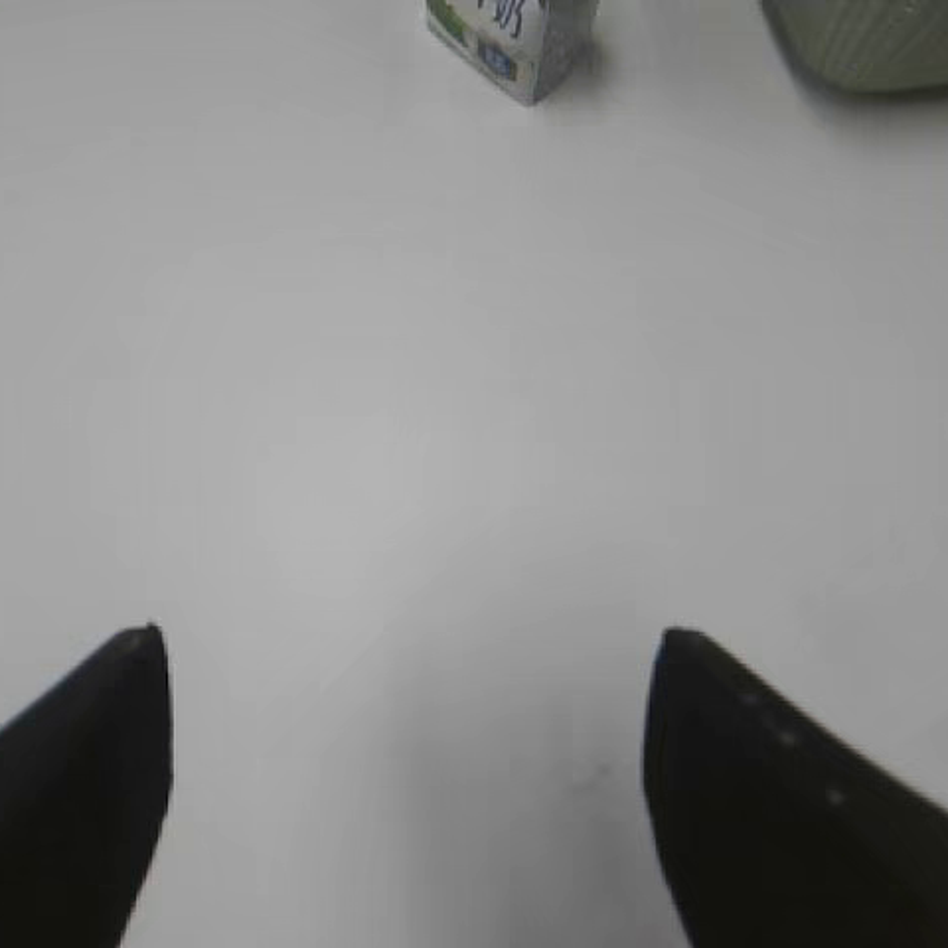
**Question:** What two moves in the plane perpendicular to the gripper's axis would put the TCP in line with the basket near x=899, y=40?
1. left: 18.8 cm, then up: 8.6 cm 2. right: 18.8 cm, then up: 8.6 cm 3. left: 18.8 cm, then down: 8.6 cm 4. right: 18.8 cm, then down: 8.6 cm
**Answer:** 2

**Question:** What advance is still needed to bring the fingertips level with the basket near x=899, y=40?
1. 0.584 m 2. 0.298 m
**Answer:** 2

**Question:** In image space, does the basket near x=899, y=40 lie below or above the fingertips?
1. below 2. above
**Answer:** 2

